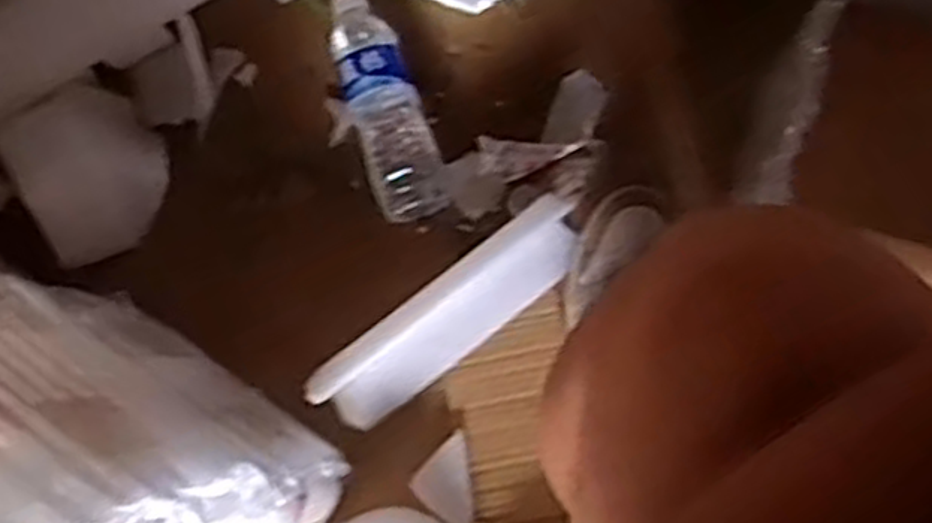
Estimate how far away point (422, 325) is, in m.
0.845
